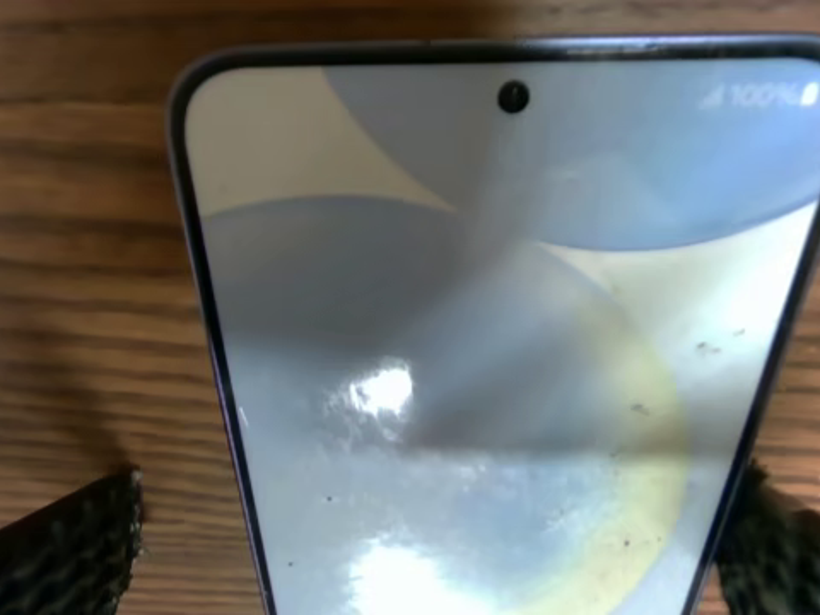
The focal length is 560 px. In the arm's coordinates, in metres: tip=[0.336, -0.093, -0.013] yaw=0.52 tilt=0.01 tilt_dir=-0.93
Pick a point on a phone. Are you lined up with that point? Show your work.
Phone: at (508, 222)
Where the gripper would land: (399, 504)
Error right in the image ~ 0.012 m
Error up in the image ~ 0.052 m
Image right, in the arm's axes = (cos(yaw), sin(yaw)) = (cos(0.52), sin(0.52)) = (0.868, 0.497)
Image up, in the arm's axes = (-sin(yaw), cos(yaw)) = (-0.497, 0.868)
Move = error right * image right + error up * image up = 0.012 * (0.868, 0.497) + 0.052 * (-0.497, 0.868) = (-0.015, 0.051) m
Target = tip + move = (0.336, -0.093) + (-0.015, 0.051) = (0.321, -0.042) m
Length of the move = sqrt((-0.015)**2 + 0.051**2) = 0.053 m
Lined up (within 0.02 m)? 0.053 >= 0.02, so no
